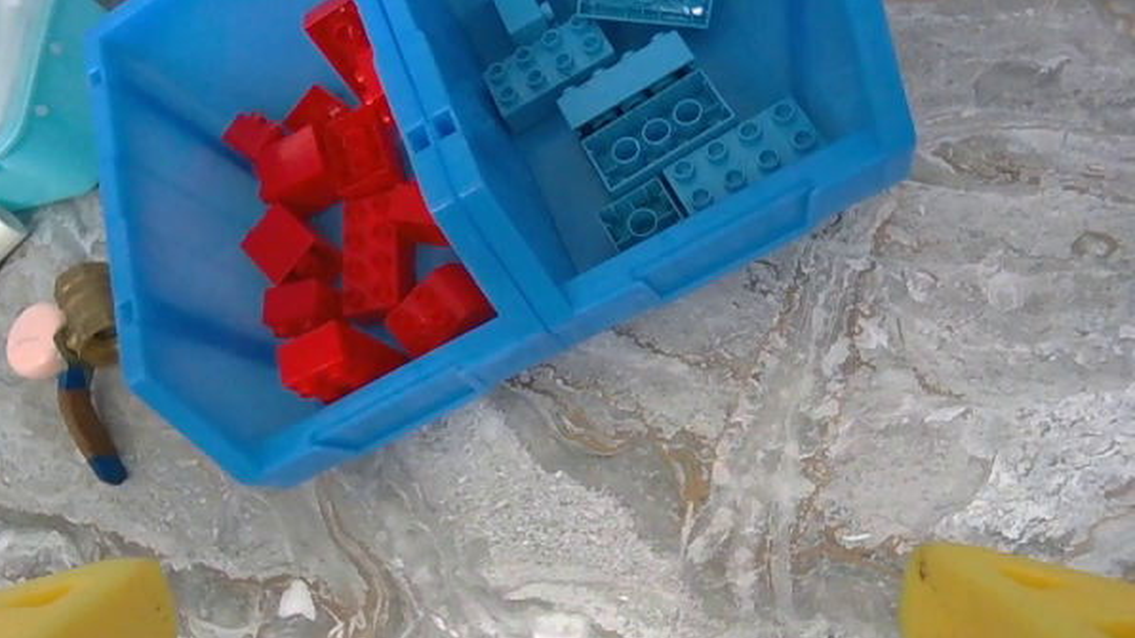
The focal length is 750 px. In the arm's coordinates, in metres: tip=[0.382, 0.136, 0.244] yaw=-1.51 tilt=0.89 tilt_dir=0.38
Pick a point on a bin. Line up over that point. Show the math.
Bin: at (364, 427)
Going straight down, the gripper lands at: (745, 595)
Offset right in the picture: about -0.147 m
Offset up in the picture: about 0.070 m
Picture right, in the arm's axes = (cos(yaw), sin(yaw)) = (cos(-1.51), sin(-1.51)) = (0.061, -0.998)
Picture up, in the arm's axes = (-sin(yaw), cos(yaw)) = (0.998, 0.061)
Move = offset right * picture right + offset up * picture up = -0.147 * (0.061, -0.998) + 0.070 * (0.998, 0.061) = (0.061, 0.151) m
New position = tip + move = (0.382, 0.136) + (0.061, 0.151) = (0.443, 0.287) m
Length of the move = sqrt(0.061^2 + 0.151^2) = 0.163 m
Lined up already (within 0.02 m)? 0.163 >= 0.02, so no
